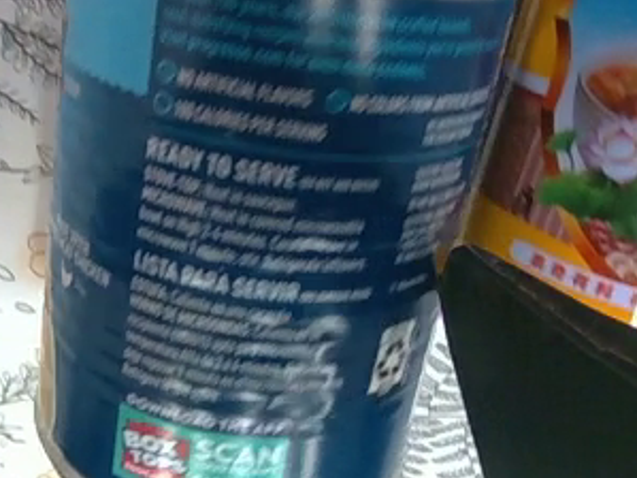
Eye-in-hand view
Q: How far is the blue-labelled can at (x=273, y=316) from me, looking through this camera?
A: From where the picture was taken, the blue-labelled can at (x=273, y=316) is about 14.0 cm away.
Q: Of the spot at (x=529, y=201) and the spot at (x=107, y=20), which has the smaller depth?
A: When the spot at (x=529, y=201) and the spot at (x=107, y=20) are compared by distance to the camera, the closer is the spot at (x=107, y=20).
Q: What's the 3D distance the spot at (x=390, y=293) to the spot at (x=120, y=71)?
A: A straight line from the spot at (x=390, y=293) to the spot at (x=120, y=71) would be 6.0 cm long.
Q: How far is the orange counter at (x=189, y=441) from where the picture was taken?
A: This photo doesn't show any orange counter.
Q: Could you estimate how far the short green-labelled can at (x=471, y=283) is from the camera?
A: This photo doesn't show any short green-labelled can.
